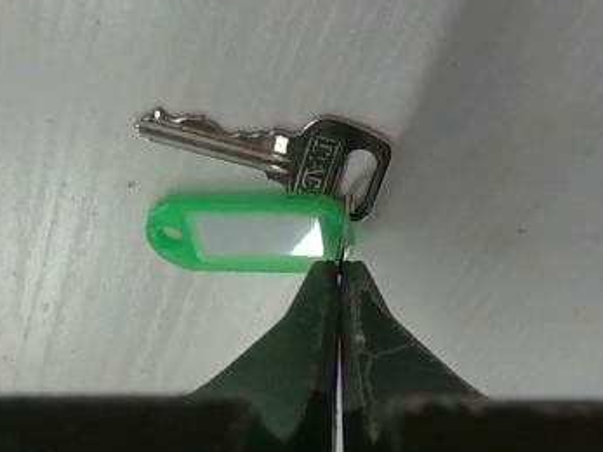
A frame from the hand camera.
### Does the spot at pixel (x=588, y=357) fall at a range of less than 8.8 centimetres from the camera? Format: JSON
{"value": false}

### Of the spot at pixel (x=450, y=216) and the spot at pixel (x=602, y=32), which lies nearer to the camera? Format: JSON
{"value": "spot at pixel (x=602, y=32)"}

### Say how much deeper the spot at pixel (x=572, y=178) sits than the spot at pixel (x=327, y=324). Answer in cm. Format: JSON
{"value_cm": 3.4}

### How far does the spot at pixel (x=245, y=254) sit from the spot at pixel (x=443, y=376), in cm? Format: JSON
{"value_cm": 8.3}

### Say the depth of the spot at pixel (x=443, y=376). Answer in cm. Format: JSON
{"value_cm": 8.5}

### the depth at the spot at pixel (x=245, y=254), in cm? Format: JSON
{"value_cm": 16.1}

